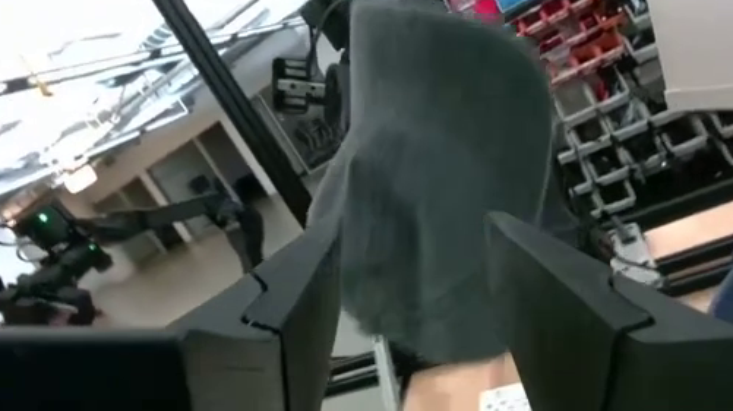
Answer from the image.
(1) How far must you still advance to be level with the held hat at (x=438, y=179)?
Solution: The held hat at (x=438, y=179) is 3.5 centimeters ahead.
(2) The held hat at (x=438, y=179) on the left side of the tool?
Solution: no
